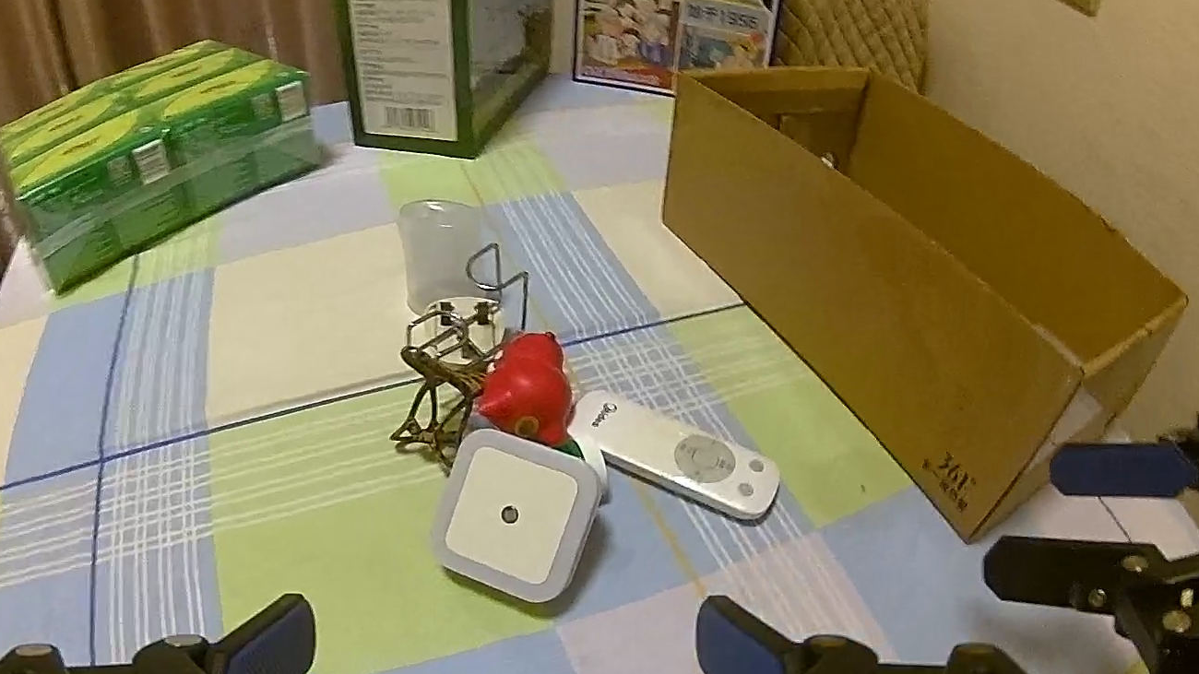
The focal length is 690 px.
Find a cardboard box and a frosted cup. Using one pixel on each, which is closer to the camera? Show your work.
Cardboard box: at (979, 318), depth ≈ 27.1 cm
Frosted cup: at (445, 235), depth ≈ 39.9 cm
Comparison: 27.1 < 39.9
Closer: cardboard box
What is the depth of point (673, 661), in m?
0.29
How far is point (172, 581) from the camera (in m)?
0.31
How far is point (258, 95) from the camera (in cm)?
49.7
